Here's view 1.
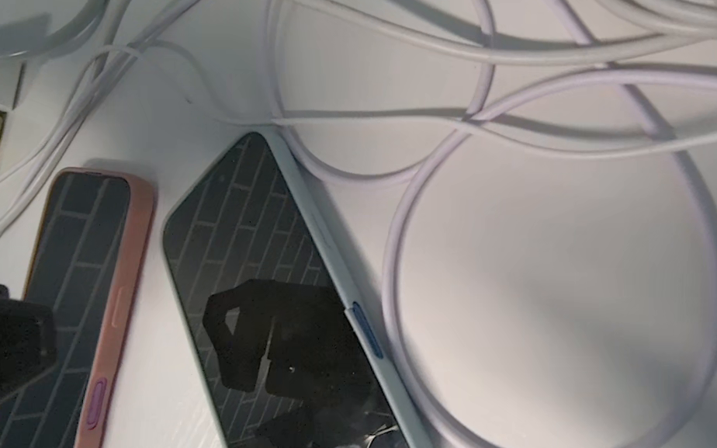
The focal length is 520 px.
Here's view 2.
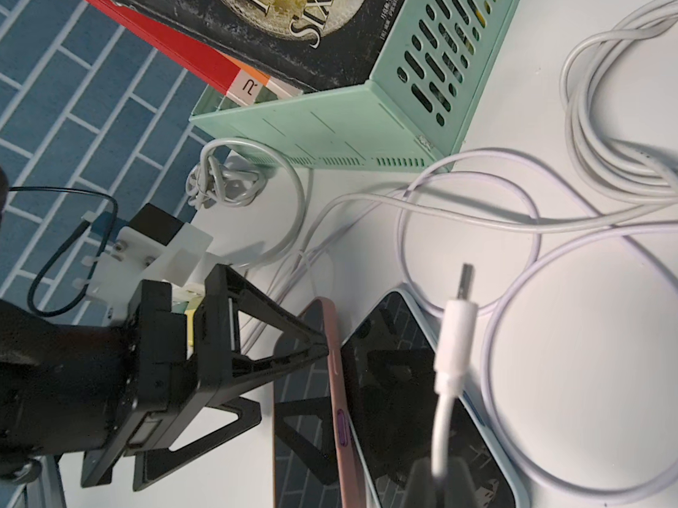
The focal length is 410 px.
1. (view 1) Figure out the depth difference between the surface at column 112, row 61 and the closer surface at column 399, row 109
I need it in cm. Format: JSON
{"value_cm": 10.7}
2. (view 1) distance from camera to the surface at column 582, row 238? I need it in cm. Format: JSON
{"value_cm": 15.3}
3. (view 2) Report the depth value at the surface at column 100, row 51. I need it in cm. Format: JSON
{"value_cm": 59.5}
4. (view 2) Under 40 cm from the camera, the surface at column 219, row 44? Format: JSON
{"value": true}
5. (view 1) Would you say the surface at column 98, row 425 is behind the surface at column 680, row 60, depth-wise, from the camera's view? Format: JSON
{"value": true}
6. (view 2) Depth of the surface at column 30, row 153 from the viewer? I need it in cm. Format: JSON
{"value_cm": 57.7}
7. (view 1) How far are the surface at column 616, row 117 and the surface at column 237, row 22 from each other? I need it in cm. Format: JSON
{"value_cm": 18.3}
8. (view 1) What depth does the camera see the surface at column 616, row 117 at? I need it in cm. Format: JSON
{"value_cm": 15.3}
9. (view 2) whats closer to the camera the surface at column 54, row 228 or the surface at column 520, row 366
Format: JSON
{"value": "surface at column 520, row 366"}
